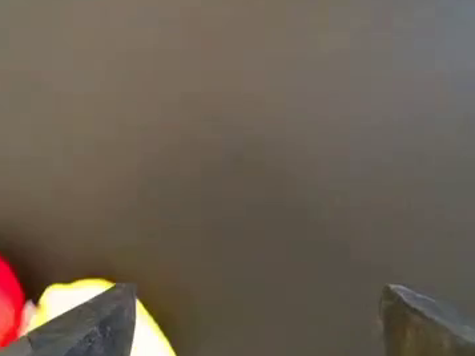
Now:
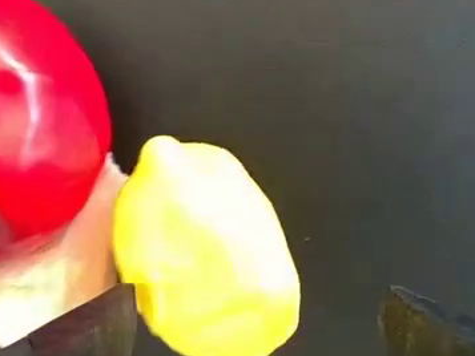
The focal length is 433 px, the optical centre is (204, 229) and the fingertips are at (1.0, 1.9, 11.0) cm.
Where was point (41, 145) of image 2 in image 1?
out of view
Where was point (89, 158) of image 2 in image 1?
[8, 318]
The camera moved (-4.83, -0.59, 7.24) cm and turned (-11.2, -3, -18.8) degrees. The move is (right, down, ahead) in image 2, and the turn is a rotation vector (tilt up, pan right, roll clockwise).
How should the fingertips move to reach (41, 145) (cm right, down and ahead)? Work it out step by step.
In image 1: out of view, so can't triangulate
Estimated depth ≈ 9.3 cm
Right of the camera = (x - centre x) · depth / focal length = (41 - 204) · 9.3 / 433 = -3.5 cm
Down from the camera = (y - centre y) · depth / focal length = (145 - 229) · 9.3 / 433 = -1.8 cm
Offset = (right, down, depth) - fingertips = (-3.5, -1.8, 9.3) - (1.0, 1.9, 11.0) = (-4.5, -3.7, -1.7) cm
Between the fingers? no
